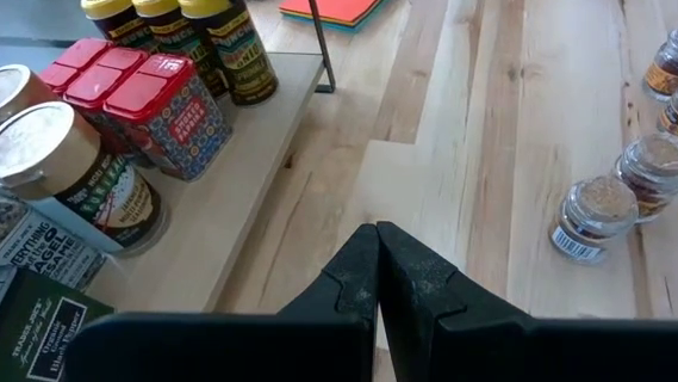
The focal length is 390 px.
Query: Would you mind estimating how wide the tan-lidded jar at (43,156) is? (in cm)
Result: Maybe 5.2 cm.
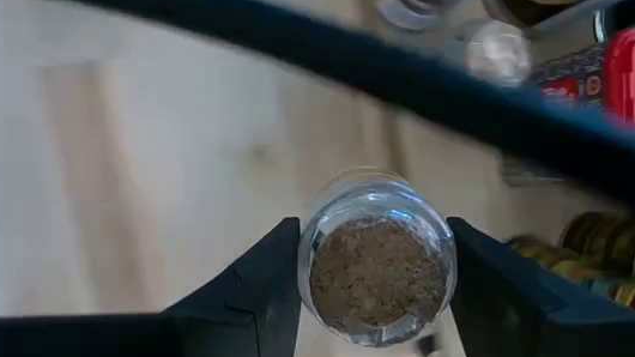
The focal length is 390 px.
Query: Would you mind estimating how wide the small cork-topped jar is? (in cm)
Result: Maybe 3.8 cm.
